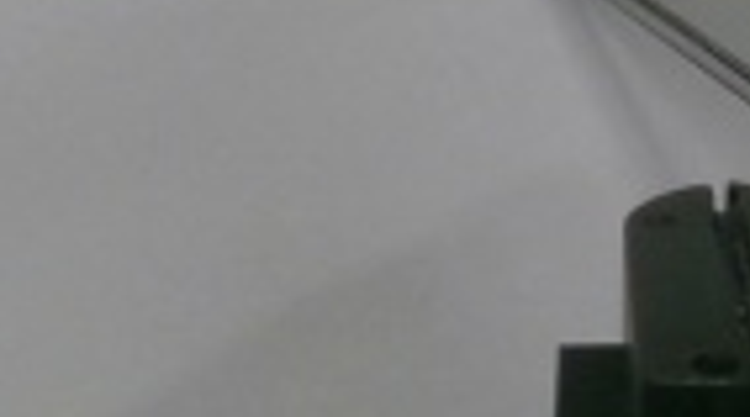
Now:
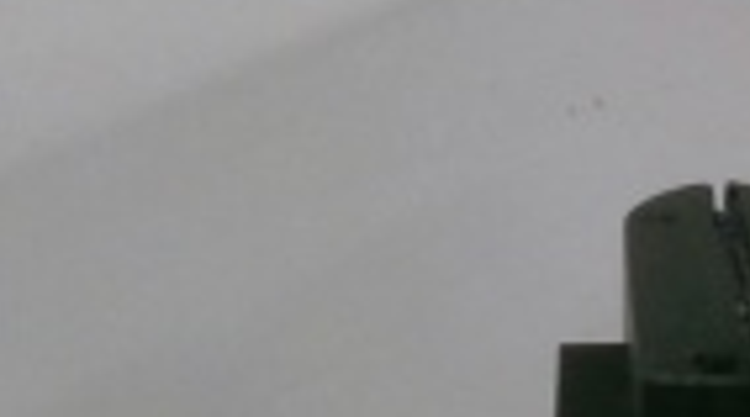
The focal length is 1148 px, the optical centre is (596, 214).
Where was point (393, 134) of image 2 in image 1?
out of view
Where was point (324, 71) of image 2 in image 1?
out of view
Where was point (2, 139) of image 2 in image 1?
out of view
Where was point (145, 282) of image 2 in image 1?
out of view
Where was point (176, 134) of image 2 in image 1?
out of view
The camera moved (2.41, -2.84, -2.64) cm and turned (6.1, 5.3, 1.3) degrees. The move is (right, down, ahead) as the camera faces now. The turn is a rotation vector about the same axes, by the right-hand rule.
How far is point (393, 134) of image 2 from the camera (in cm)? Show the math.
In image 1: out of view, so can't triangulate
Depth ≈ 21.2 cm
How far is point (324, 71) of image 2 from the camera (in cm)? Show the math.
In image 1: out of view, so can't triangulate
Depth ≈ 21.9 cm
